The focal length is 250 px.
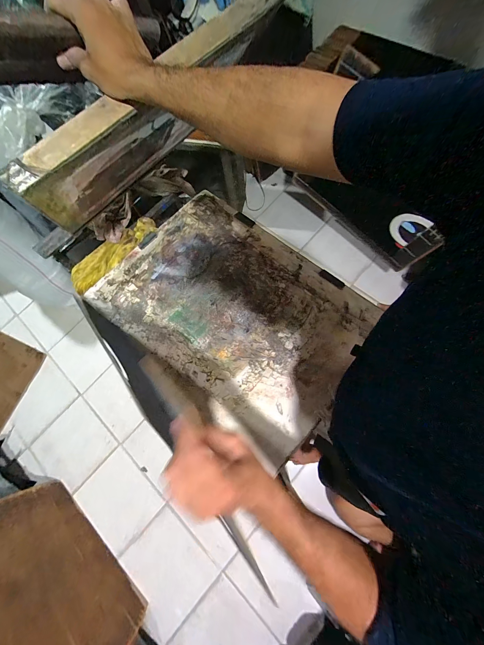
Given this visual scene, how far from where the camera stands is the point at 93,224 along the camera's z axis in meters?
0.866

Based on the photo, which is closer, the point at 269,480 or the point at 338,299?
the point at 269,480

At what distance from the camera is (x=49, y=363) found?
5.244 feet

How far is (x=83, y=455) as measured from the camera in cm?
144.6

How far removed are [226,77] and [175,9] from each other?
4.852ft

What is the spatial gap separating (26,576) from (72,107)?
6.077 ft

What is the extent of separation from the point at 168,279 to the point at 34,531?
125.6 cm

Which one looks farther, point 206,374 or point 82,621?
point 82,621

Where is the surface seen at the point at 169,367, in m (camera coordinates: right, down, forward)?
(-0.212, 0.132, 0.721)

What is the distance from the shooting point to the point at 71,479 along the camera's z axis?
4.580ft

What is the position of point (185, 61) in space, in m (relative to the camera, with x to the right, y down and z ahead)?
(-0.087, -0.402, 0.385)

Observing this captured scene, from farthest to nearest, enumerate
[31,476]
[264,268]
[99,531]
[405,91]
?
[31,476] > [99,531] > [264,268] > [405,91]

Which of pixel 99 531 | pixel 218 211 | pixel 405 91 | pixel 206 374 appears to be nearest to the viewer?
pixel 405 91

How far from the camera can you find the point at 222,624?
3.720 ft

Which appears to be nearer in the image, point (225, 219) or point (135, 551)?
point (225, 219)

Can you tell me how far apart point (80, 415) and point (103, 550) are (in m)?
0.706

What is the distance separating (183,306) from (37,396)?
1437 millimetres

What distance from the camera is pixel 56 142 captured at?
339 millimetres

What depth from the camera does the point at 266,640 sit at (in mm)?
1100

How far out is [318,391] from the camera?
665 mm

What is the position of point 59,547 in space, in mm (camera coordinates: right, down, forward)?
(-798, 988, 1076)

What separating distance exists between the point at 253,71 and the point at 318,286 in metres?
0.573

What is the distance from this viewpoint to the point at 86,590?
102.6cm
